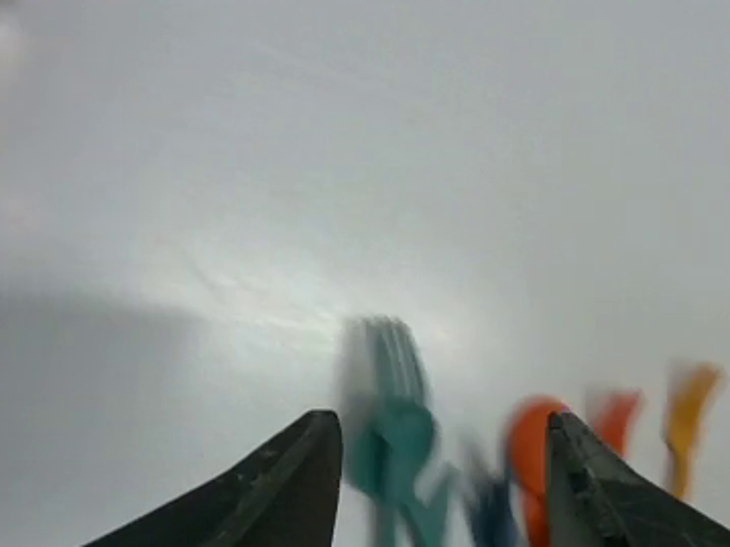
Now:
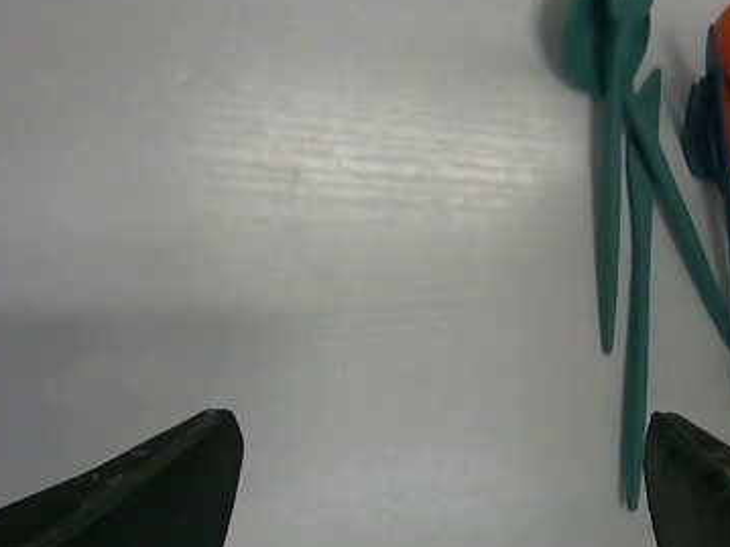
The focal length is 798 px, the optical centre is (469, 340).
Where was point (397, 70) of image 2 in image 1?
[169, 483]
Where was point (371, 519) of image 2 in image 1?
out of view
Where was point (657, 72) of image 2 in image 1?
[448, 465]
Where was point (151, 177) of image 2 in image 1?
out of view
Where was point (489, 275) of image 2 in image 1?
out of view
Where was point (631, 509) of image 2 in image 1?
out of view
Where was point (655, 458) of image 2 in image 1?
on the gripper
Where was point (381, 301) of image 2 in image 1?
out of view
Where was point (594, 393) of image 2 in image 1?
out of view
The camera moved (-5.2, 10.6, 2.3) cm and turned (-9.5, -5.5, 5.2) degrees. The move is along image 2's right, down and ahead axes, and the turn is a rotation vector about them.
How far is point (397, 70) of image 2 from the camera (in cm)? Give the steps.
In image 1: (169, 483)
Lens distortion: small
With the camera's turn undone = (169, 483) rotated by (9.5, 5.5, -5.2) degrees = (266, 369)
Disparity in y = 369 - 70 = 299 px
Pixels from centre = 369 - 340 = 29 px
Depth = (focal length · move down - pixels from centre · move ahead) / disparity = (798 · 10.6 - 29 · 2.3) / 299 = (8458.8 - 66.7) / 299 = 8392.1 / 299 = 28.1 cm
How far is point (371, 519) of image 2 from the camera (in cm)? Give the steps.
In image 1: out of view, so can't triangulate
Depth by eye ≈ 30.6 cm
